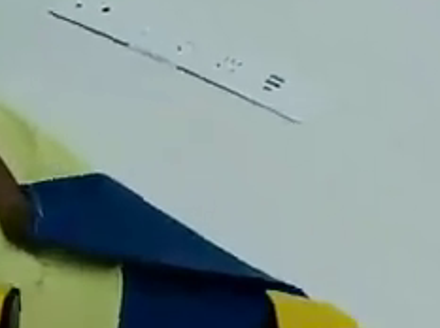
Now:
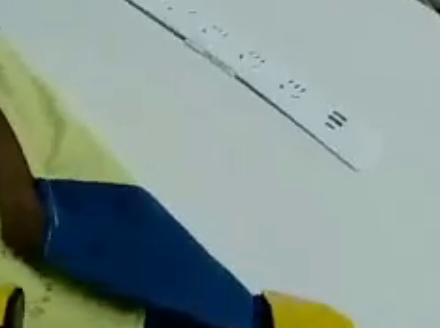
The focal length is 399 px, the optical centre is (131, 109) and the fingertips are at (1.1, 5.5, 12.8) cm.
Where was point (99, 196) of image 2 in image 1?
[72, 187]
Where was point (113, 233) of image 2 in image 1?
[87, 211]
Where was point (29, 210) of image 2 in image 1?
[20, 209]
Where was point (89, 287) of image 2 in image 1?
[76, 254]
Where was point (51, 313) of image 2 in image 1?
[49, 283]
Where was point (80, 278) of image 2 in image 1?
[66, 247]
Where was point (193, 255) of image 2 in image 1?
[152, 215]
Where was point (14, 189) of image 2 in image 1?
[6, 197]
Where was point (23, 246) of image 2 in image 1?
[19, 237]
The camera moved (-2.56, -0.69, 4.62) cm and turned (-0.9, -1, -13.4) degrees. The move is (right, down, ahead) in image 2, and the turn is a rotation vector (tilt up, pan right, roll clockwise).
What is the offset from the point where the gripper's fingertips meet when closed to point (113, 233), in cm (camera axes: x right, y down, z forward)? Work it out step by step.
Same point in image 1: (87, 211)
Lens distortion: small
With the camera's turn undone = (87, 211) rotated by (0.9, 1, 13.4) degrees = (73, 192)
Parallax in y = 192 - 233 = -41 px
Pixels from centre = 192 - 109 = 83 px
Depth = (focal length · move down - pixels from centre · move ahead) / parallax = (399 · (-0.69) - 83 · 4.62) / (-41) = (-275.31 - 383.46) / (-41) = -658.77 / (-41) = 16.1 cm
Right of the camera ≈ -0.8 cm
Down from the camera ≈ 5.1 cm
From the fingertips = (right, down, depth) - fingertips = (-0.8, 5.1, 16.1) - (1.1, 5.5, 12.8) = (-1.9, -0.4, 3.3) cm
Would closing now pinch that exact spot? no
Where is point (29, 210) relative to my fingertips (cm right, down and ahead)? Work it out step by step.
Same point in image 1: (20, 209)
Lens distortion: small
With the camera's turn undone = (20, 209) rotated by (0.9, 1, 13.4) degrees = (9, 175)
Parallax in y = 175 - 210 = -35 px
Pixels from centre = 175 - 109 = 66 px
Depth = (focal length · move down - pixels from centre · move ahead) / parallax = (399 · (-0.69) - 66 · 4.62) / (-35) = (-275.31 - 304.92) / (-35) = -580.23 / (-35) = 16.6 cm
Right of the camera ≈ -4.5 cm
Down from the camera ≈ 4.4 cm
From the fingertips = (right, down, depth) - fingertips = (-4.5, 4.4, 16.6) - (1.1, 5.5, 12.8) = (-5.6, -1.1, 3.8) cm
Would closing now pinch that exact spot? no
